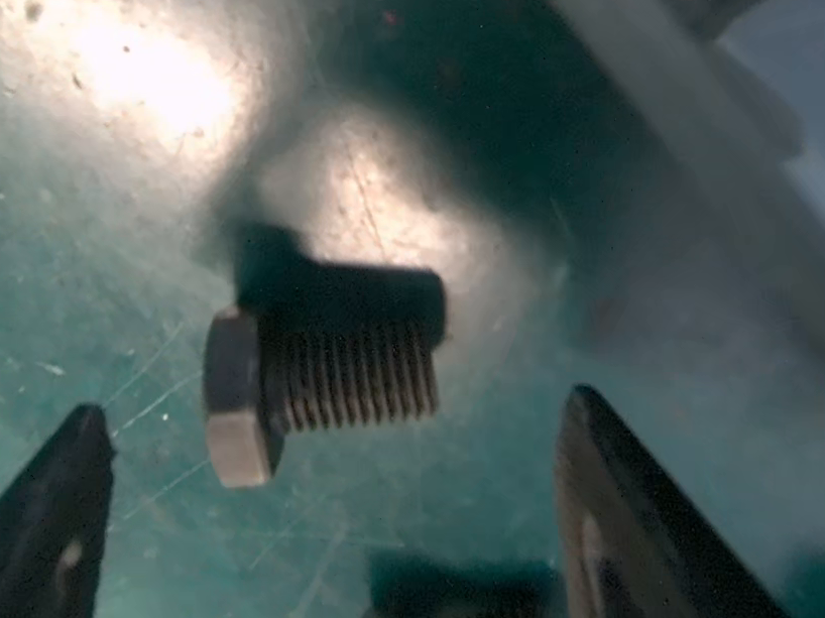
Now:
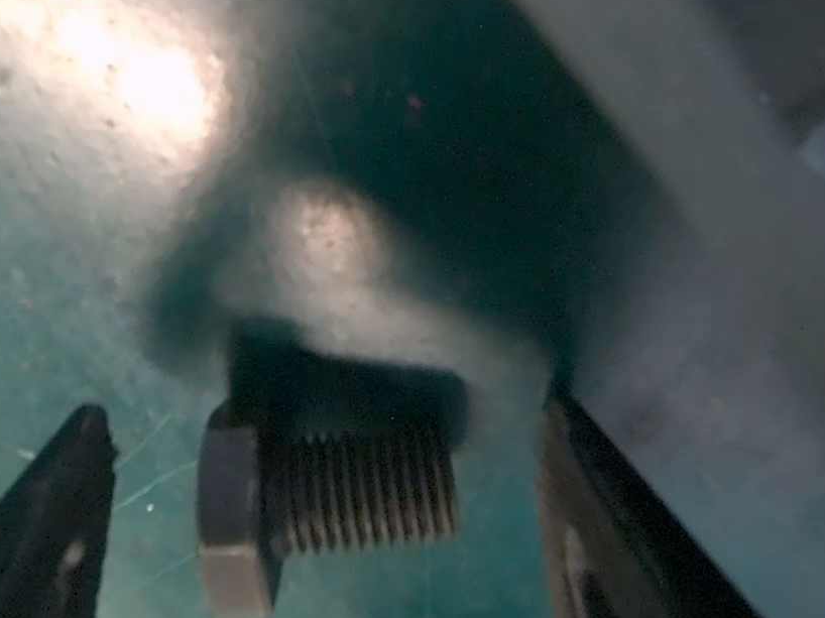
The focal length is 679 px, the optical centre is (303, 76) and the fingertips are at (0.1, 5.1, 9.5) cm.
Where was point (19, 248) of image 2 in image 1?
[47, 169]
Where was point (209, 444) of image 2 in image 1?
[214, 341]
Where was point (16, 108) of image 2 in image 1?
[43, 40]
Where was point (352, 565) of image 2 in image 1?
[348, 464]
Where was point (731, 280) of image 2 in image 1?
[675, 171]
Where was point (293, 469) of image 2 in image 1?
[290, 351]
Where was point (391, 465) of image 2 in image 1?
[377, 352]
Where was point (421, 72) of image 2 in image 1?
out of view
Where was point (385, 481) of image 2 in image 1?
[372, 366]
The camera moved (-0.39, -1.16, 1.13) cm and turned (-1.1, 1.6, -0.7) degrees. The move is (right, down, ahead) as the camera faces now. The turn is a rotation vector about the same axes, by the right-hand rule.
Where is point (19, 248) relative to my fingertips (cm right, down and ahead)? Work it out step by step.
Match in image 1: (47, 169)
Lens distortion: small
Without the rotation = (47, 169) rotated by (1.1, -1.6, 0.7) degrees = (25, 153)
Disparity in y = 153 − 248 = -95 px
Pixels from centre = 153 − 76 = 77 px
Depth = (focal length × move down − pixels from centre × move ahead) / disparity = (679 × (-1.16) − 77 × 1.13) / (-95) = (-787.64 − 87.01) / (-95) = -874.65 / (-95) = 9.2 cm
Right of the camera = (x − centre x) × depth / focal length = (19 − 303) × 9.2 / 679 = -3.8 cm
Down from the camera = (y − centre y) × depth / focal length = (248 − 76) × 9.2 / 679 = 2.3 cm
Offset = (right, down, depth) − fingertips = (-3.8, 2.3, 9.2) − (0.1, 5.1, 9.5) = (-3.9, -2.8, -0.3) cm
Would the fingertips close on that exact spot? no
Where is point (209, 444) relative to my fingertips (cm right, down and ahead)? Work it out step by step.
Match in image 1: (214, 341)
Lens distortion: small
Without the rotation = (214, 341) rotated by (1.1, -1.6, 0.7) degrees = (192, 326)
Disparity in y = 326 − 444 = -118 px
Pixels from centre = 326 − 76 = 250 px
Depth = (focal length × move down − pixels from centre × move ahead) / disparity = (679 × (-1.16) − 250 × 1.13) / (-118) = (-787.64 − 282.5) / (-118) = -1070.14 / (-118) = 9.1 cm
Right of the camera ≈ -1.3 cm
Down from the camera ≈ 4.6 cm
Offset = (right, down, depth) − fingertips = (-1.3, 4.6, 9.1) − (0.1, 5.1, 9.5) = (-1.4, -0.5, -0.4) cm
Would the fingertips close on that exact spot? yes
